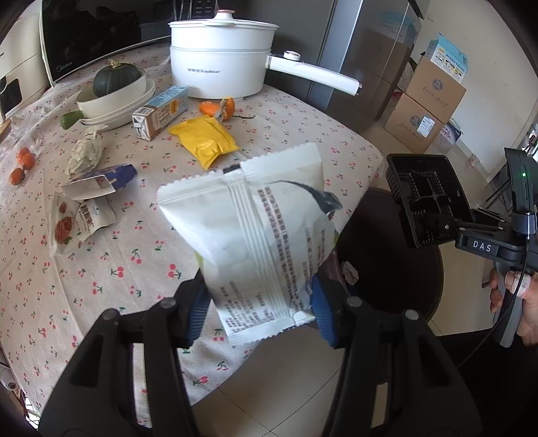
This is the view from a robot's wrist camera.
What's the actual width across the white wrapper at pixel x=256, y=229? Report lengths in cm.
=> approximately 6.3 cm
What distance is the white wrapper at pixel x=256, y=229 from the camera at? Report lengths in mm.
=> approximately 83 mm
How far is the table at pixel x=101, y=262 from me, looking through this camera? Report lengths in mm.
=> approximately 174 mm
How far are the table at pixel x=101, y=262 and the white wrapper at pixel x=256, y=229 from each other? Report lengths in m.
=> approximately 0.203 m
